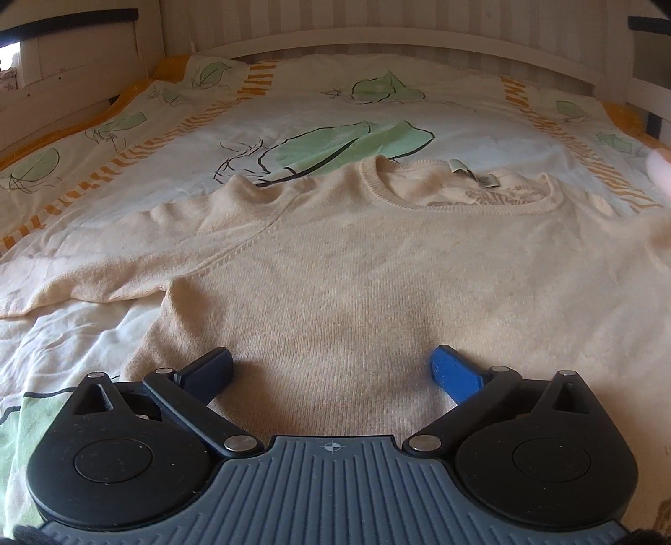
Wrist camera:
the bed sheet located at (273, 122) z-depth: 55 centimetres.
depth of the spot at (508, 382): 8 centimetres.
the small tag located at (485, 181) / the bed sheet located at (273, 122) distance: 45 centimetres.
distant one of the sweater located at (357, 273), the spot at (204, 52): The spot at (204, 52).
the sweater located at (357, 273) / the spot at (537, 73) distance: 126 centimetres.
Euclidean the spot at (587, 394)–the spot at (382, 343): 8 centimetres.
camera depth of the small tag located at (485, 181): 25 centimetres.
